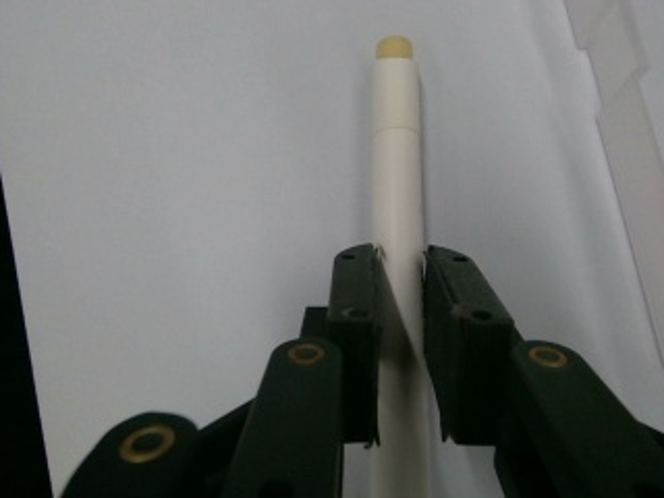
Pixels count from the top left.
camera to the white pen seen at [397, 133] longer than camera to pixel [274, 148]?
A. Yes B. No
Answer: B. No
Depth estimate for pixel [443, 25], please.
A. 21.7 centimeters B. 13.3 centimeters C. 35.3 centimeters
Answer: B. 13.3 centimeters
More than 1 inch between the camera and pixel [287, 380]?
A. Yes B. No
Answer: A. Yes
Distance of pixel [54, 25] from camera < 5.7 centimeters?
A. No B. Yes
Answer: A. No
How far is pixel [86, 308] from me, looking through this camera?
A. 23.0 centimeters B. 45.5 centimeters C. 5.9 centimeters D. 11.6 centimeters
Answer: D. 11.6 centimeters
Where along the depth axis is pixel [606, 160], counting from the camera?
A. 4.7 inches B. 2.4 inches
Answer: A. 4.7 inches
